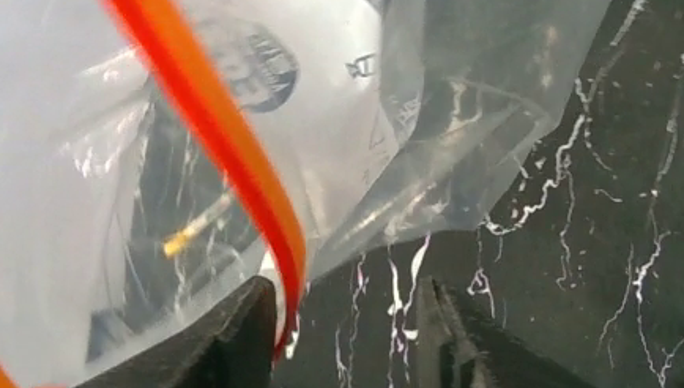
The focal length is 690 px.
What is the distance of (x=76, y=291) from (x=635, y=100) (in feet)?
1.941

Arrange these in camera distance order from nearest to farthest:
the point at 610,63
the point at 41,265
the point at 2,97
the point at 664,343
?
the point at 664,343 < the point at 610,63 < the point at 2,97 < the point at 41,265

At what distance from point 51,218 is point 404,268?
418 mm

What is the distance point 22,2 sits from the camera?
616 mm

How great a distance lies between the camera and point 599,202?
1.027 ft

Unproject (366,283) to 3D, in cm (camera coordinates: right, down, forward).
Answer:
(1.6, 5.6, 43.0)

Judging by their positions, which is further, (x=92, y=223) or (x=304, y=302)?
(x=92, y=223)

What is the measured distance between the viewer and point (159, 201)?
25.40 inches

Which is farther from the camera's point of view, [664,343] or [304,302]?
[304,302]

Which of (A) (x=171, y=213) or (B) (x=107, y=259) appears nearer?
(A) (x=171, y=213)

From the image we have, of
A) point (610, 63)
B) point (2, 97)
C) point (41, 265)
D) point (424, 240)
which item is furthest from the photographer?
point (41, 265)

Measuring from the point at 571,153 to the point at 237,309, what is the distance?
247mm

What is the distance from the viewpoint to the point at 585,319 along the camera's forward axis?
316mm

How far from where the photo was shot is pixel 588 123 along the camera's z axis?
12.57 inches

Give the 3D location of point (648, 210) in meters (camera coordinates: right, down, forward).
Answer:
(0.137, 0.007, 0.295)

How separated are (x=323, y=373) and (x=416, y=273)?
0.111 meters

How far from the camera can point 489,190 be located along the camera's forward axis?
1.185ft

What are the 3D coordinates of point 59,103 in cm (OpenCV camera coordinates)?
(-26.3, -8.4, 65.4)

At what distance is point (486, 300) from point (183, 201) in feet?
1.099

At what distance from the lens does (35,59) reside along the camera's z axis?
633 mm

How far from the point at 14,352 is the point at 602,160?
60.5 cm

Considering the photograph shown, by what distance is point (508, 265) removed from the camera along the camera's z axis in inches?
13.78

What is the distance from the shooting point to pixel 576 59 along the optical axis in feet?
1.069
